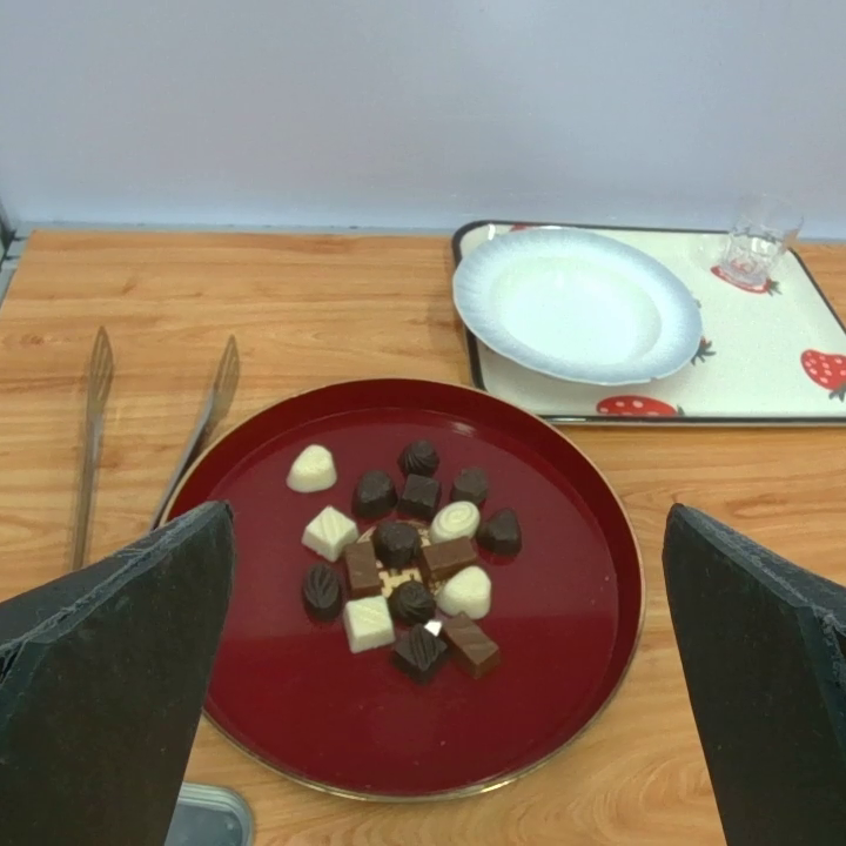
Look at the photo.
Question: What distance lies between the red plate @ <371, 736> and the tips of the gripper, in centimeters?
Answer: The red plate @ <371, 736> is 31.2 centimeters away.

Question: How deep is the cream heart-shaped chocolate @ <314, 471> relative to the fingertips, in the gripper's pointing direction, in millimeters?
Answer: Something like 228 millimeters.

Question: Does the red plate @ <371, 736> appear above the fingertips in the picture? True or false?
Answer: False.

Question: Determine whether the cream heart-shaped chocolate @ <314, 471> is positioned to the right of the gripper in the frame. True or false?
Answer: False

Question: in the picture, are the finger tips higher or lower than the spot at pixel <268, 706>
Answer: The finger tips are higher in the picture.

